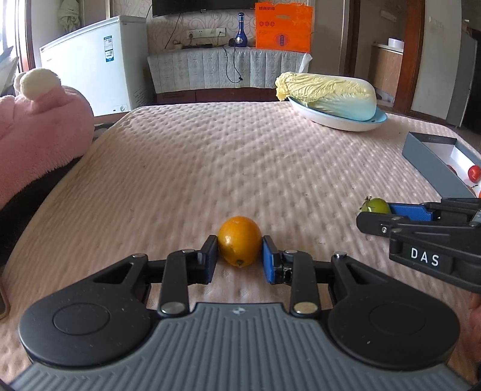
**If you cropped inward from the left edge of this photo, which would be cut off first, the small orange fruit at pixel x=239, y=236 or the green fruit at pixel x=376, y=205?**
the small orange fruit

**Suppose the robot picks up the small orange fruit at pixel x=239, y=236, then the green fruit at pixel x=376, y=205. Which way does its hand move between the picks, left or right?**
right

